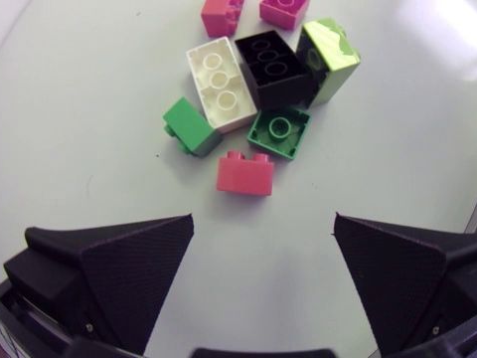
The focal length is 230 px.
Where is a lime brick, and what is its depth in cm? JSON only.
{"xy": [330, 58], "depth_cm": 9.8}
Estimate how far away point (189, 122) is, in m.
0.129
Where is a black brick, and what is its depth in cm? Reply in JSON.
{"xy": [272, 66], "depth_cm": 12.7}
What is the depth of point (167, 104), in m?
0.163
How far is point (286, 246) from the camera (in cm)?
15.4
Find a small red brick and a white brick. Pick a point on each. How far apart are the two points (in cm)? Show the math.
Small red brick: pixel (245, 171), depth ≈ 12.7 cm
White brick: pixel (217, 82), depth ≈ 14.1 cm
Difference in the image plane ≈ 6.2 cm
Depth difference = 14.1 - 12.7 = 1.4 cm
Straight-line distance = √(difference in the image plane² + depth difference²) = √(6.2² + 1.4²) = 6.4 cm
